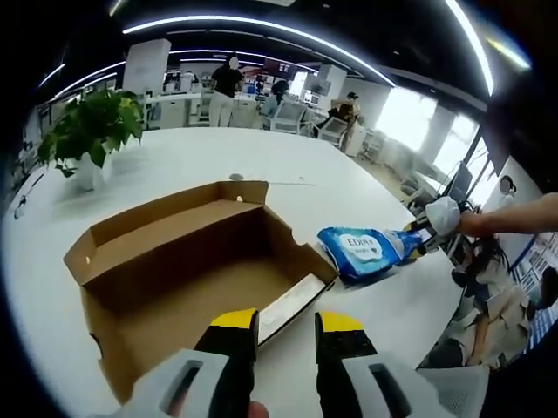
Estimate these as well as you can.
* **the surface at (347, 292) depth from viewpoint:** 12.1 inches
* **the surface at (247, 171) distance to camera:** 21.1 inches
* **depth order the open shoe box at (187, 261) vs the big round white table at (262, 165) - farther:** The big round white table
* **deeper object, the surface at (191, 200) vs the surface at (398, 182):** The surface at (398, 182)
